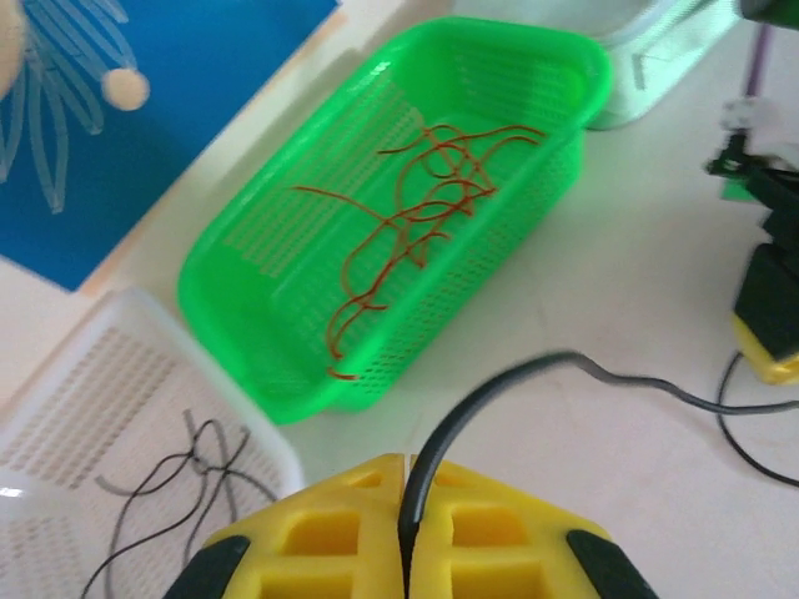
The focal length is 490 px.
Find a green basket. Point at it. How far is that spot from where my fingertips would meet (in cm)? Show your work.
Where the fingertips would meet: at (408, 481), depth: about 9.4 cm
Green basket: at (237, 270), depth: about 49.6 cm
Forward = object depth - fingertip depth = 49.6 - 9.4 = 40.2 cm
Right of the fingertips: about -16.6 cm
Down from the fingertips: about -6.4 cm
Total distance = sqrt(forward^2 + right^2 + down^2) = sqrt(40.2^2 + (-16.6)^2 + (-6.4)^2) = 44.0 cm
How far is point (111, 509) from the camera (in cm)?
48.1
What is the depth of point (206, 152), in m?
0.512
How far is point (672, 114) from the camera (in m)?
0.409
